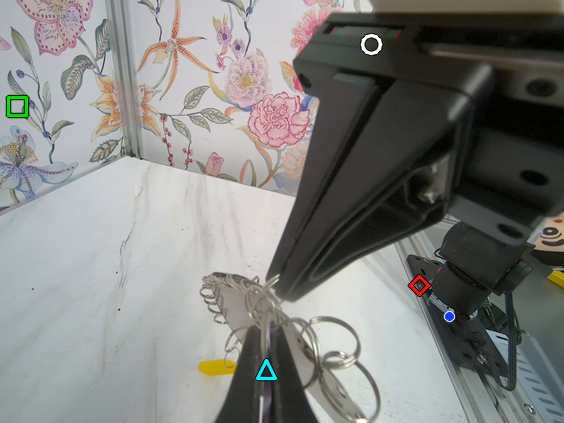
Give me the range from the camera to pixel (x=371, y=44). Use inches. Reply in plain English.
Looking through the camera, pixel (x=371, y=44) is about 3.3 inches away.
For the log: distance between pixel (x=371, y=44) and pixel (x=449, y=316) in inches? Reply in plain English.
distance from pixel (x=371, y=44) to pixel (x=449, y=316) is roughly 16.5 inches
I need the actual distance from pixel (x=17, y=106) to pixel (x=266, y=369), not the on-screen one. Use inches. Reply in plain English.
Pixel (x=17, y=106) and pixel (x=266, y=369) are 23.8 inches apart.
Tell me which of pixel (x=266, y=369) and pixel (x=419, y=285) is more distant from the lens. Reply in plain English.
Between pixel (x=266, y=369) and pixel (x=419, y=285), the object deeper in the scene is pixel (x=419, y=285).
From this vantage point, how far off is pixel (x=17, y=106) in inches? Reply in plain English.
The range from the camera to pixel (x=17, y=106) is 15.2 inches.
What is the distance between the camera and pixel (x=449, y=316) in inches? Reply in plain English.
The range from the camera to pixel (x=449, y=316) is 14.9 inches.
